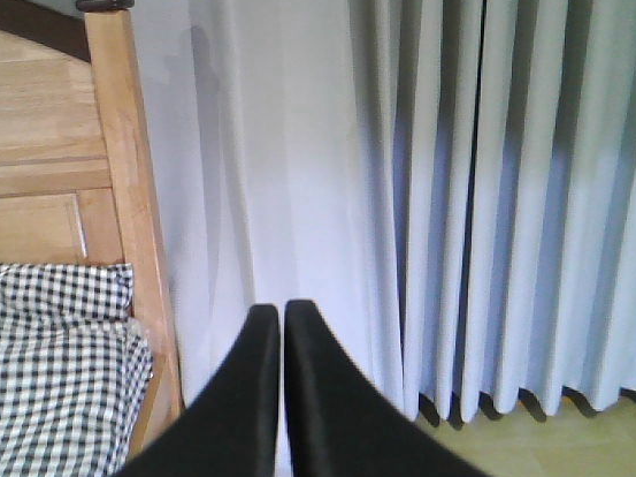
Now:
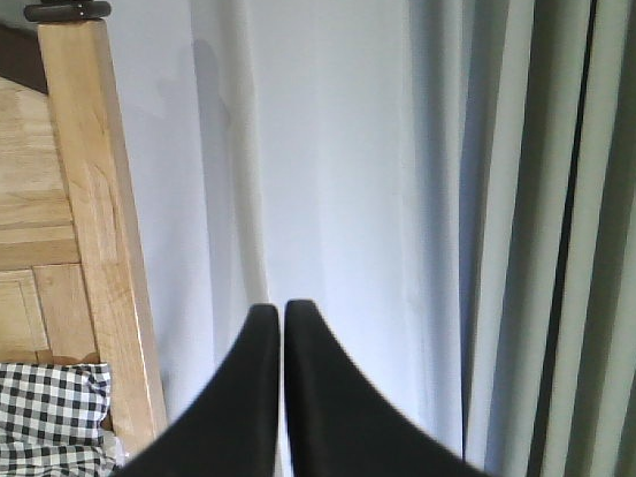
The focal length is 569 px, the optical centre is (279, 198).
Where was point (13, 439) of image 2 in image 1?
[63, 314]
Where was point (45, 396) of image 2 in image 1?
[85, 286]
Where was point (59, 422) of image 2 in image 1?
[96, 304]
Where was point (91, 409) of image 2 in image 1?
[119, 296]
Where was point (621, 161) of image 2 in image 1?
[513, 119]
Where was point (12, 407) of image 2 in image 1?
[61, 293]
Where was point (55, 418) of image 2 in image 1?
[93, 301]
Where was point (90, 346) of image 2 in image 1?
[118, 249]
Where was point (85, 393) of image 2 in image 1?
[114, 285]
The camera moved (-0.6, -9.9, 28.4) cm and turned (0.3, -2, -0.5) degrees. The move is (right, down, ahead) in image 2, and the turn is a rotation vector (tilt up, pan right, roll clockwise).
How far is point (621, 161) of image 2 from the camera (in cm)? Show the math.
Match in image 1: (513, 119)
Lens distortion: small
Corrected for the turn = (513, 119) rotated by (-0.3, 2, 0.5) degrees = (537, 123)
Shift in x = 537 - 621 = -84 px
Pixels from centre = 537 - 279 = 258 px
Depth = (focal length * move right - pixels from centre * move ahead) / shift = (569 * (-0.6) - 258 * 28.4) / (-84) = (-341.4 - 7327.2) / (-84) = -7668.6 / (-84) = 91.3 cm
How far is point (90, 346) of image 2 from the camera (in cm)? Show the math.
Match in image 1: (118, 249)
Lens distortion: small
Corrected for the turn = (118, 249) rotated by (-0.3, 2, 0.5) degrees = (139, 250)
Shift in y = 250 - 346 = -96 px
Pixels from centre = 250 - 198 = 52 px
Depth = (focal length * move down - pixels from centre * move ahead) / shift = (569 * (-9.9) - 52 * 28.4) / (-96) = (-5633.1 - 1476.8) / (-96) = -7109.9 / (-96) = 74.1 cm
